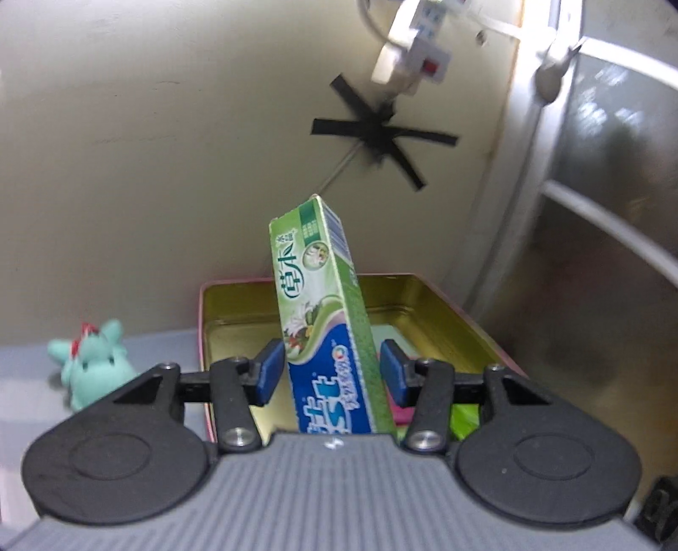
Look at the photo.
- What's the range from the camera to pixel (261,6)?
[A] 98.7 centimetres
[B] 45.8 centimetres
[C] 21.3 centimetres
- C
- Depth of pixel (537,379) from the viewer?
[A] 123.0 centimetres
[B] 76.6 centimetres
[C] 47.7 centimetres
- C
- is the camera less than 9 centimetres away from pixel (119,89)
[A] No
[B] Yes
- A
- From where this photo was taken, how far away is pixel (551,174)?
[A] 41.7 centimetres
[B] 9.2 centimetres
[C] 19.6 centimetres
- A
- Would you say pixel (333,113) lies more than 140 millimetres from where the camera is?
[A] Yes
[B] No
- A
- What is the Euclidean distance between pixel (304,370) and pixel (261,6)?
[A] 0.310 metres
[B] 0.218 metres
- A
